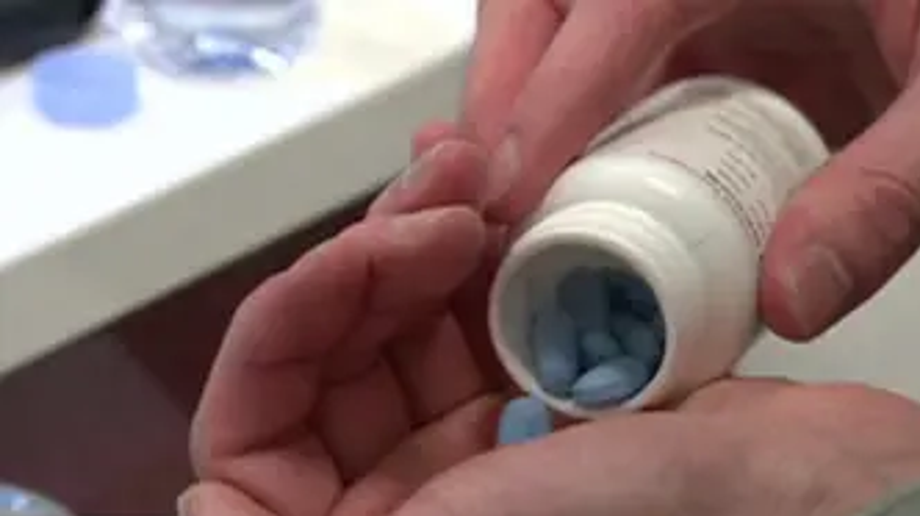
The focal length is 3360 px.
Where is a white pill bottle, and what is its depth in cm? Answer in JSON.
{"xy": [666, 228], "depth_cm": 58.4}
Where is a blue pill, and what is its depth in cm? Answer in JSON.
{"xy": [555, 350], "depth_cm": 60.4}
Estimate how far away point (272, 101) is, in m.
0.782
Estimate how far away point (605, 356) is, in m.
0.602
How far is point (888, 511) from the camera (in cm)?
57.3
